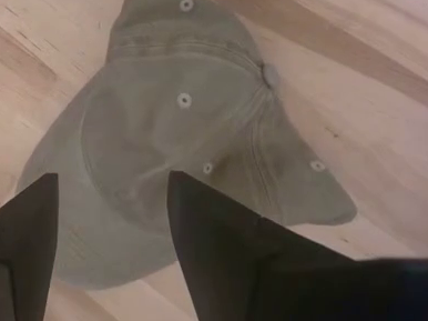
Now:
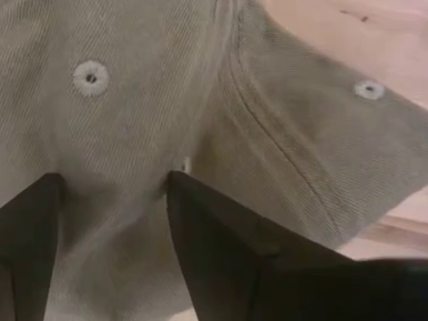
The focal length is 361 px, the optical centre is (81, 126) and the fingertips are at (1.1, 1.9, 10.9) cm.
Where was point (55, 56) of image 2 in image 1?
[172, 85]
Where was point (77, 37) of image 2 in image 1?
[185, 81]
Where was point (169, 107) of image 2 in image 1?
[215, 128]
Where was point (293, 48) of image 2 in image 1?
[290, 132]
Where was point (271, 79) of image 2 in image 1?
[271, 143]
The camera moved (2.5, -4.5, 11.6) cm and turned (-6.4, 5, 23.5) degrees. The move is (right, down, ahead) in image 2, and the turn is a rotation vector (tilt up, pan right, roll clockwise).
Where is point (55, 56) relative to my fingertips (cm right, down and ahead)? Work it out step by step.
Match in image 1: (172, 85)
Lens distortion: small
Corrected for the turn = (172, 85) rotated by (6.4, -5, -23.5) degrees = (110, 18)
Parallax in x = 110 - 55 = 55 px
Pixels from centre = 110 - 81 = 29 px
Depth = (focal length · move right - pixels from centre · move ahead) / parallax = (361 · 2.5 - 29 · 11.6) / 55 = (902.5 - 336.4) / 55 = 566.1 / 55 = 10.3 cm
Right of the camera = (x - centre x) · depth / focal length = (55 - 81) · 10.3 / 361 = -0.7 cm
Down from the camera = (y - centre y) · depth / focal length = (56 - 126) · 10.3 / 361 = -2.0 cm
From the fingertips = (right, down, depth) - fingertips = (-0.7, -2.0, 10.3) - (1.1, 1.9, 10.9) = (-1.8, -3.9, -0.6) cm
Between the fingers? no
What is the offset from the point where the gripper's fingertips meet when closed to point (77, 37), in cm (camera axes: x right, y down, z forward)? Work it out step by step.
Match in image 1: (185, 81)
Lens distortion: small
Corrected for the turn = (185, 81) rotated by (6.4, -5, -23.5) degrees = (120, 10)
Parallax in x = 120 - 77 = 43 px
Pixels from centre = 120 - 81 = 39 px
Depth = (focal length · move right - pixels from centre · move ahead) / parallax = (361 · 2.5 - 39 · 11.6) / 43 = (902.5 - 452.4) / 43 = 450.1 / 43 = 10.5 cm
Right of the camera = (x - centre x) · depth / focal length = (77 - 81) · 10.5 / 361 = -0.1 cm
Down from the camera = (y - centre y) · depth / focal length = (37 - 126) · 10.5 / 361 = -2.6 cm
From the fingertips = (right, down, depth) - fingertips = (-0.1, -2.6, 10.5) - (1.1, 1.9, 10.9) = (-1.2, -4.5, -0.4) cm
Between the fingers? no
